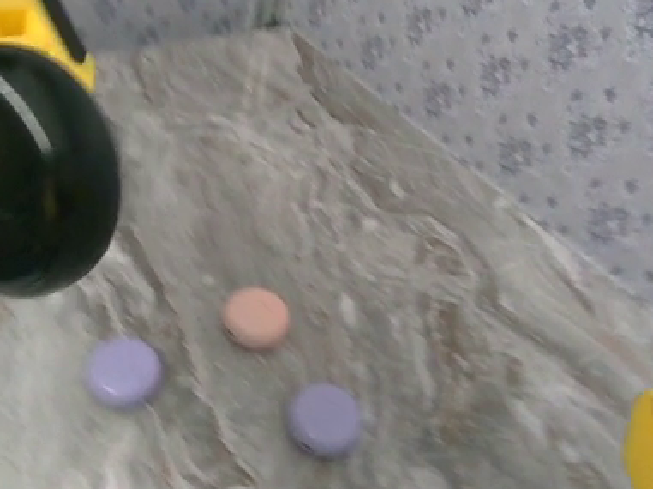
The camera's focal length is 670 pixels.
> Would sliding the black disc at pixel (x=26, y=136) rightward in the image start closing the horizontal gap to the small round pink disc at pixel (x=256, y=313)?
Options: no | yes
yes
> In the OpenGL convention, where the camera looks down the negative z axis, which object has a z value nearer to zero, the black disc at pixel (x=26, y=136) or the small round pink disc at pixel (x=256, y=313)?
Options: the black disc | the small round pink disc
the black disc
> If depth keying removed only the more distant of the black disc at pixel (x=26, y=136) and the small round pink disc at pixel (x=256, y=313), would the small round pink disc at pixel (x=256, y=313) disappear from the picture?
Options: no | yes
yes
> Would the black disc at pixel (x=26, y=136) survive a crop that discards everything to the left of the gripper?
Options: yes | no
no
